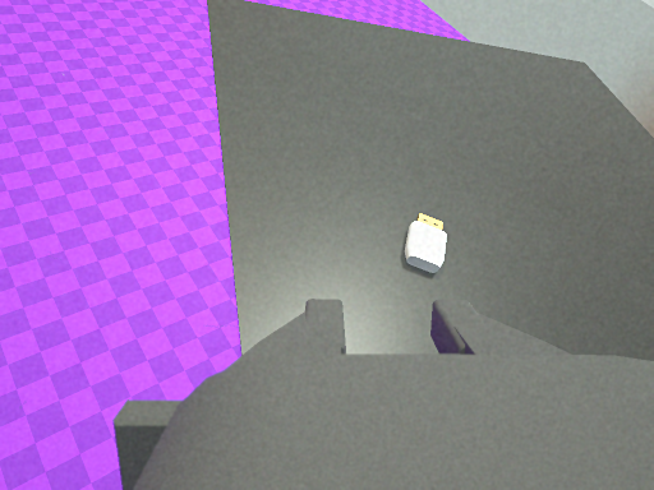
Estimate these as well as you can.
From the camera, how far is the plug at (425,244)?
About 23.5 cm.
Say the depth of the spot at (182,303).
18.9 cm or so.
which of the spot at (169,202) and the spot at (410,51) does the camera see from farther away
Farther: the spot at (410,51)
Give me the range from the camera to the spot at (183,165).
The camera is 23.6 cm from the spot at (183,165).
Please tell me the depth of the spot at (60,378) as seen from the camera.
15.9 cm from the camera.
How much distance separates the camera from the spot at (222,226)?
That's 21.9 cm.
What's the distance to the spot at (261,181) from the camera position?
Looks like 24.3 cm.
